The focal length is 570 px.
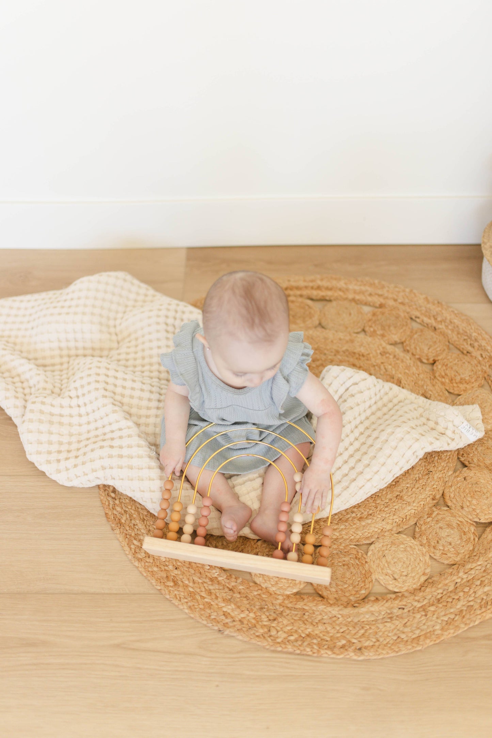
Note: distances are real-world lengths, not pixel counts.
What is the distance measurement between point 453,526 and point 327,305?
64cm

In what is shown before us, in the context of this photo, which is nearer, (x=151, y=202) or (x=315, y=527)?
(x=315, y=527)

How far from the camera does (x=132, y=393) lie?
122cm

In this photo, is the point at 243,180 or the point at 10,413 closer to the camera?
the point at 10,413

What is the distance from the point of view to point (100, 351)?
1.35m

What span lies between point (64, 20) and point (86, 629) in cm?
125

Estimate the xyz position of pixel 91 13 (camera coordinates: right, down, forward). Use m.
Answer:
(-0.34, -0.78, 1.26)

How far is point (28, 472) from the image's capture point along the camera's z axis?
117 centimetres

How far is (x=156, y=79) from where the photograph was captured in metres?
1.34

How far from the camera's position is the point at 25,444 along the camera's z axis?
44.9 inches

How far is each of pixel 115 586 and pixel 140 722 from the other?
22cm

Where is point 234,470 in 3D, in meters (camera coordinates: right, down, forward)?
(-0.02, 0.19, 1.08)

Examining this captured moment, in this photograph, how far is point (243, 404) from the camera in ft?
3.41

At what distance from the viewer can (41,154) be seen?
1.51 m

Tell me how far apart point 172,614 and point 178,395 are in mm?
380

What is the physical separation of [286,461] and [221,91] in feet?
2.90

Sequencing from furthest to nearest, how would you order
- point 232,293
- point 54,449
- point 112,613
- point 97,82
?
point 97,82 > point 54,449 > point 112,613 > point 232,293

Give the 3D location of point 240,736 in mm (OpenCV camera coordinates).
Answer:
(-8, 538, 840)

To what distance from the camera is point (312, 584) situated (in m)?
1.00

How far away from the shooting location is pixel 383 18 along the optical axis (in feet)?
4.07

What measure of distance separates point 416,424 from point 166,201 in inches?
35.9

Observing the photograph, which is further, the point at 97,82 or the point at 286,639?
the point at 97,82

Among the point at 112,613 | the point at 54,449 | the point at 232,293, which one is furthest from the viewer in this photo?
the point at 54,449
